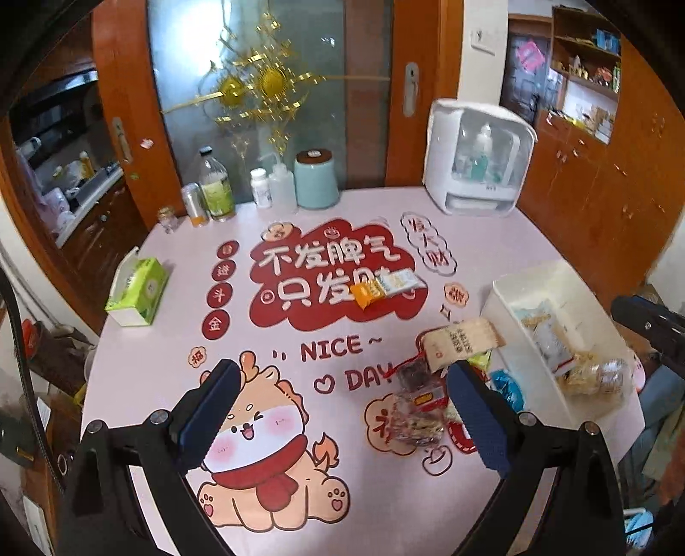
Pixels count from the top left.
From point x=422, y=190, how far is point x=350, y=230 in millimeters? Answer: 302
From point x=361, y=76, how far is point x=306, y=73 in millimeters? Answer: 141
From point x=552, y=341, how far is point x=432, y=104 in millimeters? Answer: 574
